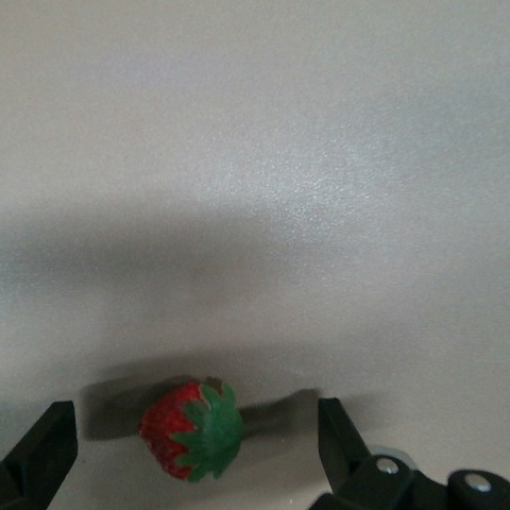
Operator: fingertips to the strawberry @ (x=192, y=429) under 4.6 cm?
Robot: yes
